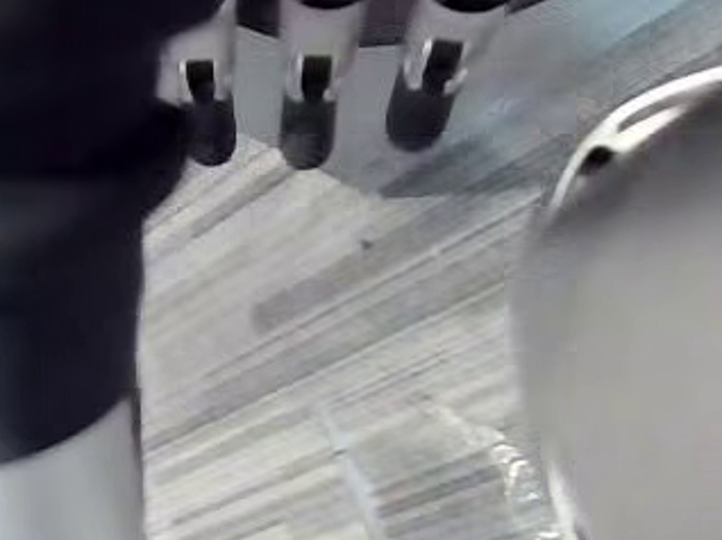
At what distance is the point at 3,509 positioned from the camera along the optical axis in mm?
58

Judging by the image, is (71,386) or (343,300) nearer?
(71,386)

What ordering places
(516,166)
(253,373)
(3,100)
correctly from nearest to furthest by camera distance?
1. (3,100)
2. (516,166)
3. (253,373)

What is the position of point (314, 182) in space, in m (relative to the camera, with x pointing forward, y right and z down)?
(0.715, -0.050, -0.092)

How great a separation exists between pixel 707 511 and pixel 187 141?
0.117m

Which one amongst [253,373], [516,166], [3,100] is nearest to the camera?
[3,100]

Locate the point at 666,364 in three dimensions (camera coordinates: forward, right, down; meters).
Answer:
(0.139, 0.057, 0.018)

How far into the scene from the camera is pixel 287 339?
2.380ft

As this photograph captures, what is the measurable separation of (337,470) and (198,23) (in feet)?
2.244

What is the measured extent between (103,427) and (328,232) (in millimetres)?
649

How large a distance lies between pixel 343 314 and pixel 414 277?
0.083m

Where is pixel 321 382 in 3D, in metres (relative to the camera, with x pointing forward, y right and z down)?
(0.713, -0.042, 0.118)

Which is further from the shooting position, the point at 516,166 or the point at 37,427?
the point at 516,166

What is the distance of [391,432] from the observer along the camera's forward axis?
2.253 ft

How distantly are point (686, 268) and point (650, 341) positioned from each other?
0.016 meters

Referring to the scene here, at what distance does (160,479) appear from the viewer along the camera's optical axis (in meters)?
0.776

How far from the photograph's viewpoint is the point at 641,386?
145 millimetres

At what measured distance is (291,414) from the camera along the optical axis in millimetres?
724

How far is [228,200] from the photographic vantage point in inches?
29.58

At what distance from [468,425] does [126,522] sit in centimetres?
61.2

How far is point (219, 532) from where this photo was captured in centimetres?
75.1

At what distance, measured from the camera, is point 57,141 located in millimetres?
50

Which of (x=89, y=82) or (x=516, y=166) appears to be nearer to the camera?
(x=89, y=82)
